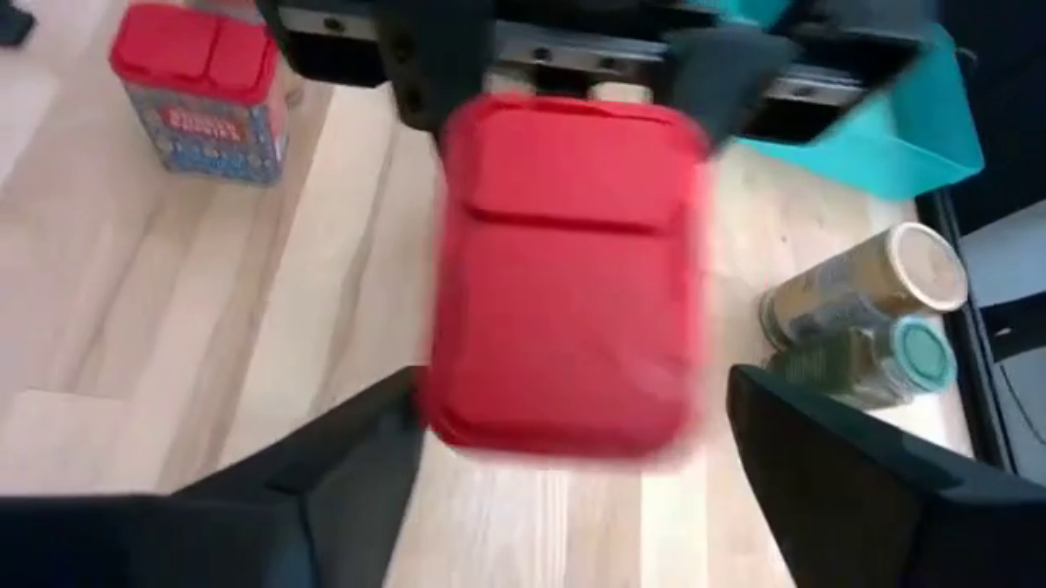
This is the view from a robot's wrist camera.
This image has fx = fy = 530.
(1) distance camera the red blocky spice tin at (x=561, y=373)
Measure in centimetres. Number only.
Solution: 8.5
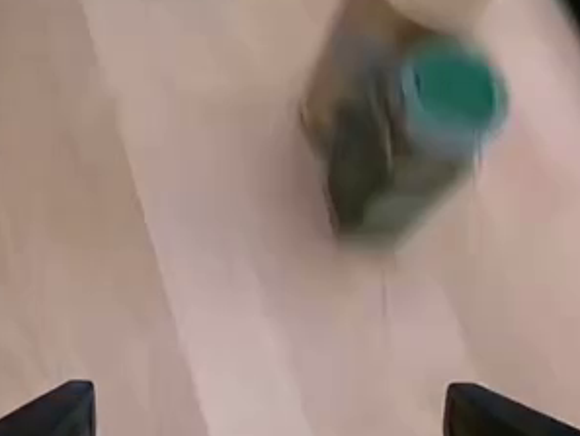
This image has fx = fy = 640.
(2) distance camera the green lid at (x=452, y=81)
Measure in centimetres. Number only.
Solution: 24.2
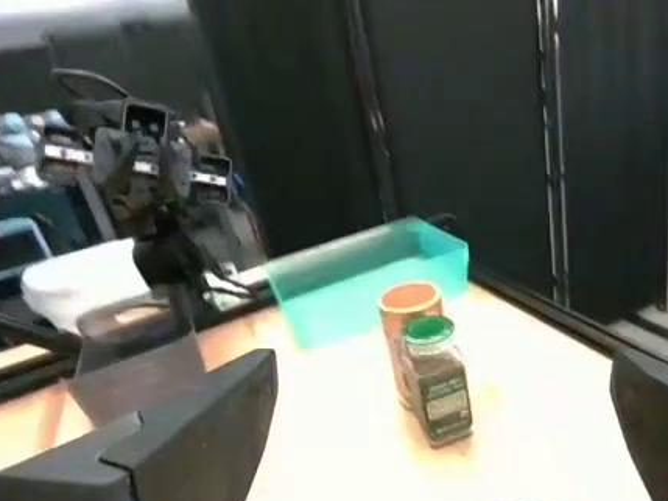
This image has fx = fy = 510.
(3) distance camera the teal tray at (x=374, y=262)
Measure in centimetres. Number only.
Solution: 80.5
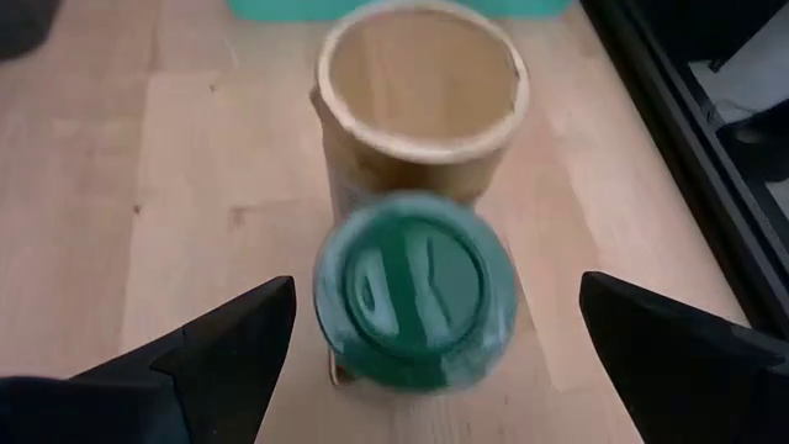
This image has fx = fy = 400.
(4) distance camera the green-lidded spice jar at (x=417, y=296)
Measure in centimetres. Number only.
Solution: 8.4
